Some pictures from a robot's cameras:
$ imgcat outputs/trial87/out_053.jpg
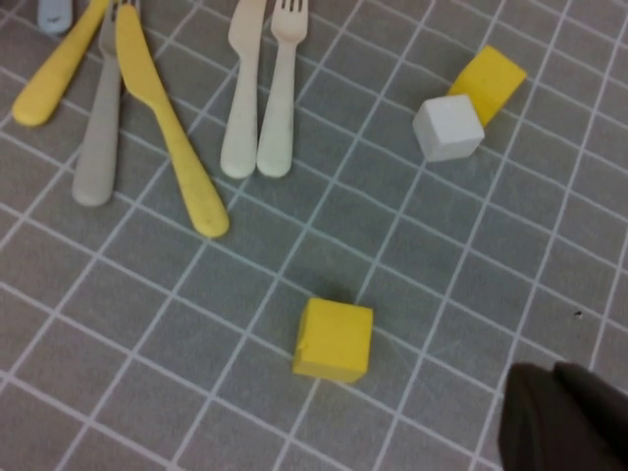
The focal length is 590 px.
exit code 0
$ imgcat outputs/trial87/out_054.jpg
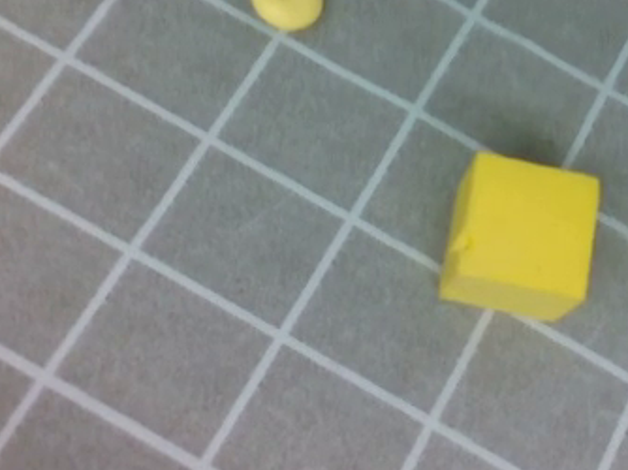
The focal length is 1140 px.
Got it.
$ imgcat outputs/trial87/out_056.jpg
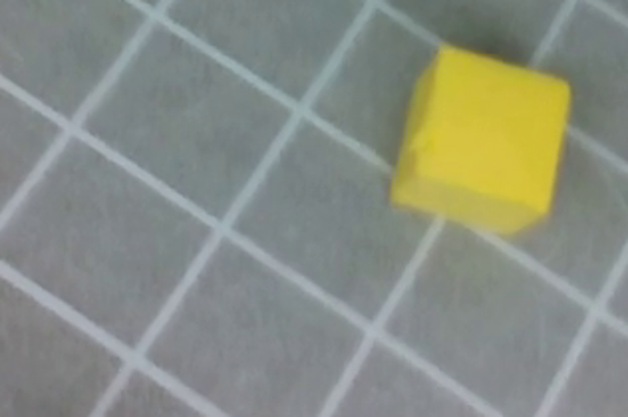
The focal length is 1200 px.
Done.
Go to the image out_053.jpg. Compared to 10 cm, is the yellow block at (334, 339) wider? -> No.
